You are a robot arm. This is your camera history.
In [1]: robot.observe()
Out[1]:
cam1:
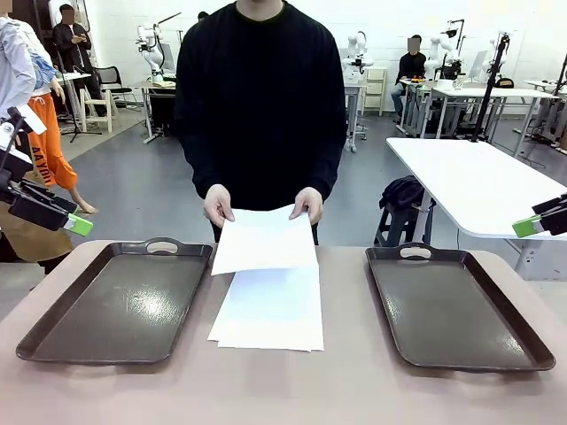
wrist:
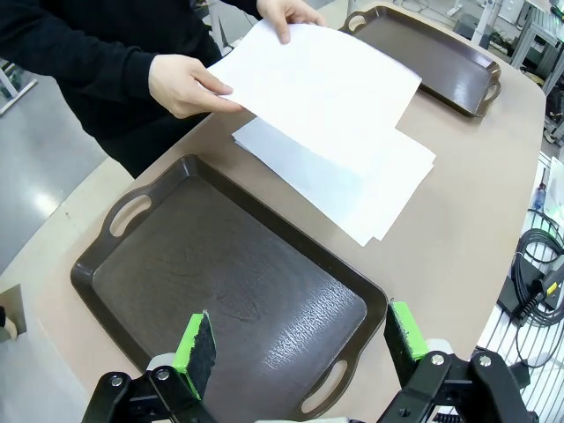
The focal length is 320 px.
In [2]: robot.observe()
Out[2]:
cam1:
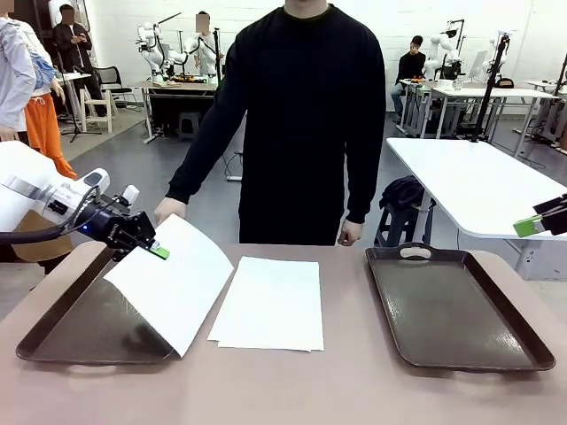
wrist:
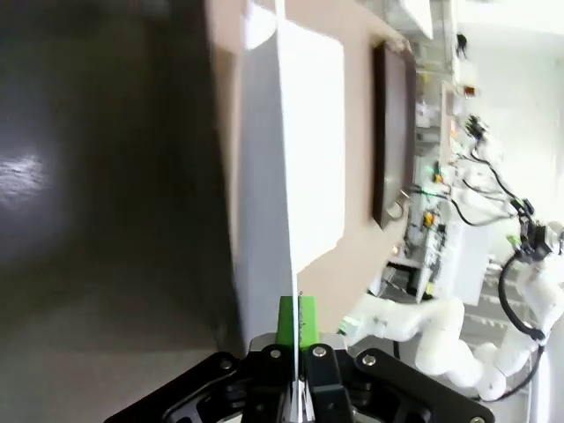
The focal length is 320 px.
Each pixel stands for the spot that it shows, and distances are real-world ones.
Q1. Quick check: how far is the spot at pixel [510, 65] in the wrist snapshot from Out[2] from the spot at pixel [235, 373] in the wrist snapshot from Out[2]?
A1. 212.4 inches

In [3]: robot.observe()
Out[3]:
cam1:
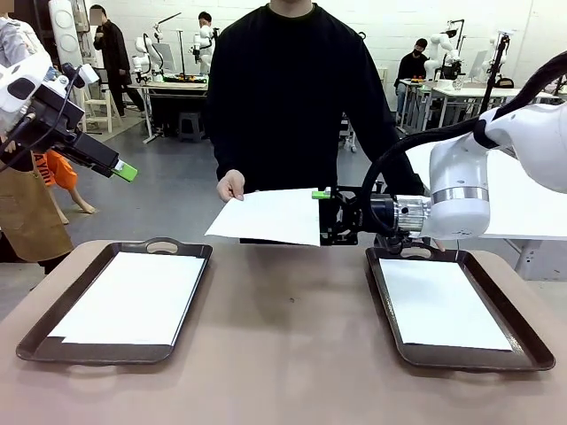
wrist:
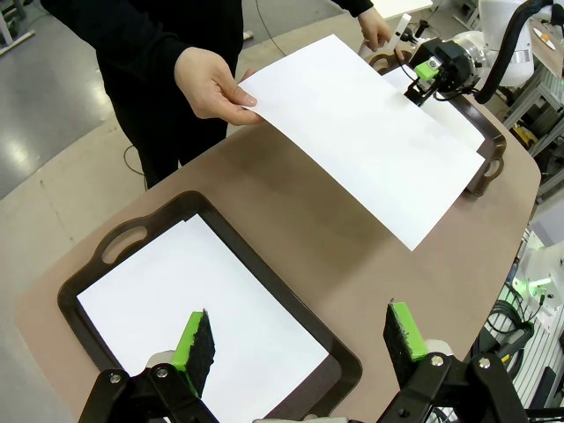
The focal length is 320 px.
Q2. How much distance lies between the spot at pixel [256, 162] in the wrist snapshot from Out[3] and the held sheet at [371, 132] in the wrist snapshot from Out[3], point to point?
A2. 9.2 inches

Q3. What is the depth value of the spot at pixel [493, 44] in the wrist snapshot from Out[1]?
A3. 84.7 inches

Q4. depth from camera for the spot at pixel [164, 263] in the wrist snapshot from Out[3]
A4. 17.9 inches

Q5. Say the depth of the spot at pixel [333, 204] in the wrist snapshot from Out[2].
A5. 18.8 inches

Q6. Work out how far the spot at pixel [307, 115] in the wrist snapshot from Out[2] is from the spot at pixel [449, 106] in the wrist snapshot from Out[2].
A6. 80.3 inches

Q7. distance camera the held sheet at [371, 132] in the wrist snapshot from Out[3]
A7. 15.3 inches

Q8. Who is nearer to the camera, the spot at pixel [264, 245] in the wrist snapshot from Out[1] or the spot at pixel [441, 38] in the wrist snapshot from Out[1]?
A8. the spot at pixel [264, 245] in the wrist snapshot from Out[1]

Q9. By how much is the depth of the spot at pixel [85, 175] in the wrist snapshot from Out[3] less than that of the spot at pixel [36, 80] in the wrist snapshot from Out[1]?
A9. 25.9 inches

